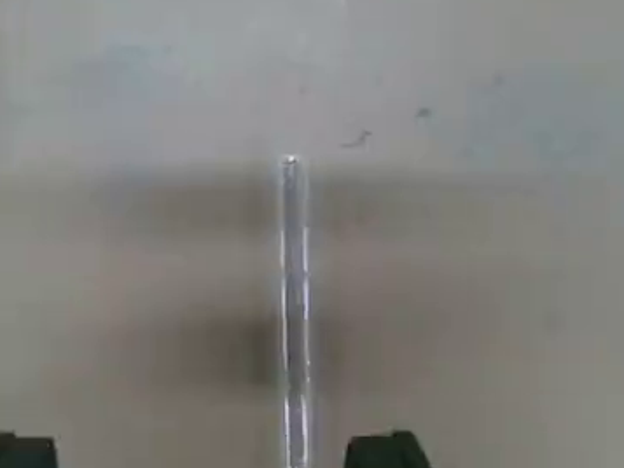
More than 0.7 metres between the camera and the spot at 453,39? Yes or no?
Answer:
no
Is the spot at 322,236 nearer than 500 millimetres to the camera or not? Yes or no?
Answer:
yes
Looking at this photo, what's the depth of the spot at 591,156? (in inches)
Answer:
About 14.1 inches from the camera.
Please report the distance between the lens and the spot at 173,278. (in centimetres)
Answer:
Looks like 34.5 centimetres.
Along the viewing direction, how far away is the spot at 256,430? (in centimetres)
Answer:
The camera is 36.4 centimetres from the spot at 256,430.
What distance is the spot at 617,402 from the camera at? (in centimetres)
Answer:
I'd estimate 38.4 centimetres.
